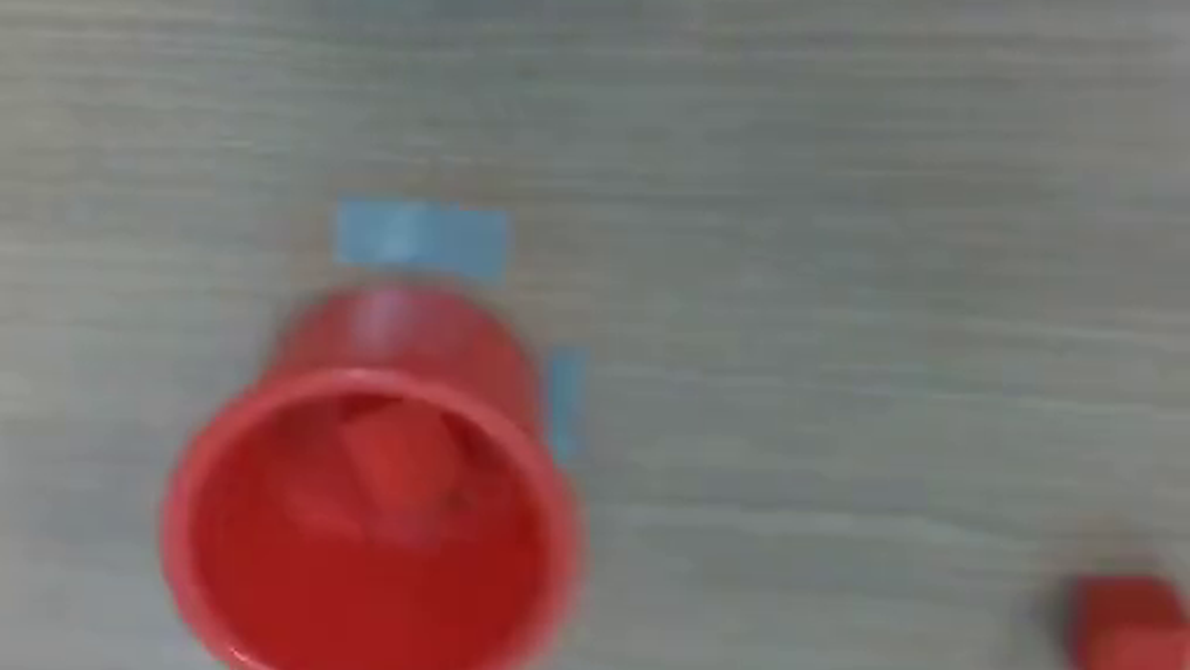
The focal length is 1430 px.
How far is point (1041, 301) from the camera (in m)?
0.36
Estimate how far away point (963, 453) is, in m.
0.38
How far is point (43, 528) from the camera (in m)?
0.41
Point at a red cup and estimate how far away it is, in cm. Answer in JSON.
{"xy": [371, 544], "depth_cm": 39.5}
